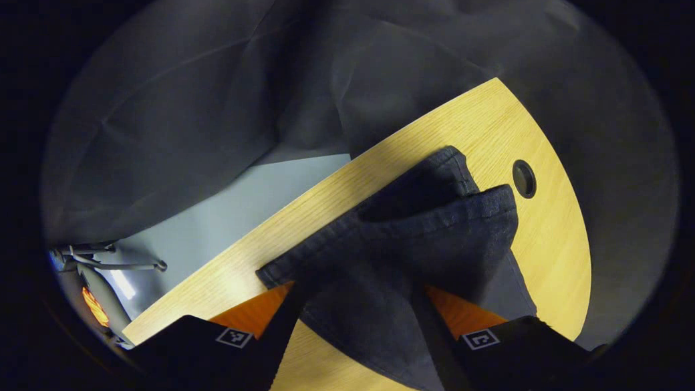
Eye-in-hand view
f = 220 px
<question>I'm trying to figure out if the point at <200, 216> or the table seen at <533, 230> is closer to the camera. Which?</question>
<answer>the table seen at <533, 230></answer>
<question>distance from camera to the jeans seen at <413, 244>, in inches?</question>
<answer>6.3 inches</answer>
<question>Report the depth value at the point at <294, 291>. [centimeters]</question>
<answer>13.2 centimeters</answer>
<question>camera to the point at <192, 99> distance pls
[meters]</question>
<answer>0.299 meters</answer>
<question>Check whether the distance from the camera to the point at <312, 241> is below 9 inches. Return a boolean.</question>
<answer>true</answer>
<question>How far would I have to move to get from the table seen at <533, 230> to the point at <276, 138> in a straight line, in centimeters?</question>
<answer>77.4 centimeters</answer>
